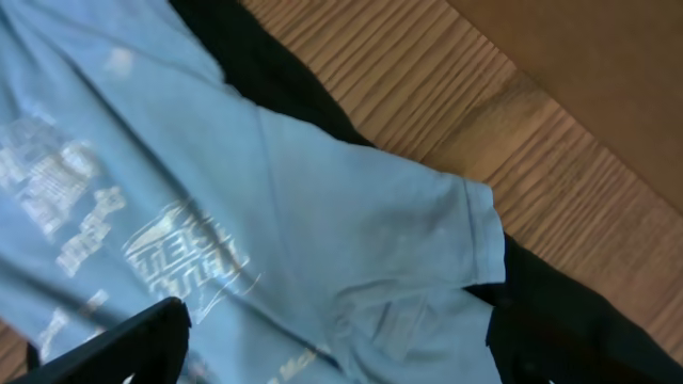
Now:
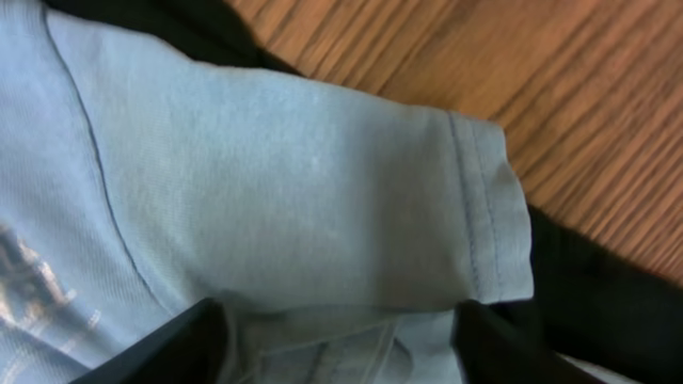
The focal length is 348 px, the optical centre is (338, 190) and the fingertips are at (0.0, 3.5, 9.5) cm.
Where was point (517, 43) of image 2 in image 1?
[498, 141]
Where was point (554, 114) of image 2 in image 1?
[518, 183]
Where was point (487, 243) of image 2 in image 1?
[482, 249]
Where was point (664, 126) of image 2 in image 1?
[578, 195]
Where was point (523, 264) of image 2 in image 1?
[500, 262]
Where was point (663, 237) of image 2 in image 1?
[580, 259]
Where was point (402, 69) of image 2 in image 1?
[434, 150]
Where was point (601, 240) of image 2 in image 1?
[545, 258]
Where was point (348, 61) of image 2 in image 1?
[404, 142]
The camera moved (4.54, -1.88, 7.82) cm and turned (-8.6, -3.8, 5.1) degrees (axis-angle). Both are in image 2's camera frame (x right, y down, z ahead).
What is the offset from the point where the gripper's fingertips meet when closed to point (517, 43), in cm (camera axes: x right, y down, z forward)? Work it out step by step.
In image 1: (498, 141)
Lens distortion: small
Corrected for the turn = (498, 141) rotated by (8.6, 3.8, -5.1) degrees = (526, 67)
Parallax in y = 67 − 43 = 24 px
Pixels from centre = 67 − 190 = -123 px
Depth = (focal length × move down − pixels from centre × move ahead) ÷ parallax = (348 × (-1.88) − (-123) × 7.82) ÷ 24 = (-654.24 − (-961.86)) ÷ 24 = 307.62 ÷ 24 = 12.8 cm
Right of the camera = (x − centre x) × depth ÷ focal length = (517 − 338) × 12.8 ÷ 348 = 6.6 cm
Down from the camera = (y − centre y) × depth ÷ focal length = (43 − 190) × 12.8 ÷ 348 = -5.4 cm
From the fingertips = (right, down, depth) − fingertips = (6.6, -5.4, 12.8) − (0.0, 3.5, 9.5) = (6.6, -8.9, 3.3) cm
Between the fingers? no
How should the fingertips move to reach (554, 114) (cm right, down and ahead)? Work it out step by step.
In image 1: (518, 183)
Lens distortion: small
Corrected for the turn = (518, 183) rotated by (8.6, 3.8, -5.1) degrees = (548, 111)
Parallax in x = 548 − 554 = -6 px, too small to triangulate
Depth by eye ≈ 12.0 cm
Right of the camera = (x − centre x) × depth ÷ focal length = (554 − 338) × 12.0 ÷ 348 = 7.4 cm
Down from the camera = (y − centre y) × depth ÷ focal length = (114 − 190) × 12.0 ÷ 348 = -2.6 cm
From the fingertips = (right, down, depth) − fingertips = (7.4, -2.6, 12.0) − (0.0, 3.5, 9.5) = (7.4, -6.1, 2.5) cm
Between the fingers? no
